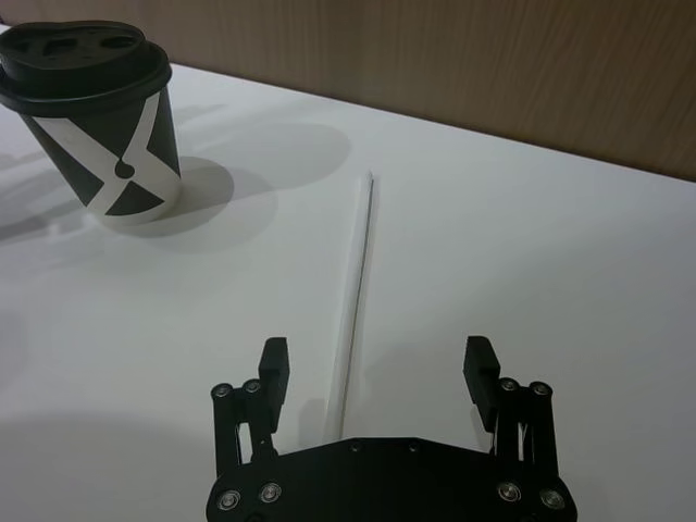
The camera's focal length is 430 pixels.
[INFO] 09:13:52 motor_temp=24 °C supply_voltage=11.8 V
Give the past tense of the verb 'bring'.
Brought
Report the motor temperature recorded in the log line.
24 °C
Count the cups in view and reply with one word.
One
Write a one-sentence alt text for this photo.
A black gripper reaches over a thin white stick on a white table, with a lidded paper cup nearby.
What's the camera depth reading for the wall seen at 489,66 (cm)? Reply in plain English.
The wall seen at 489,66 is at a depth of 34.7 cm.
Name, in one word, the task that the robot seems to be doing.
Grasping
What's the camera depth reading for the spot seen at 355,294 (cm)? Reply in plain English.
The spot seen at 355,294 appears at a camera distance of 25.7 cm.
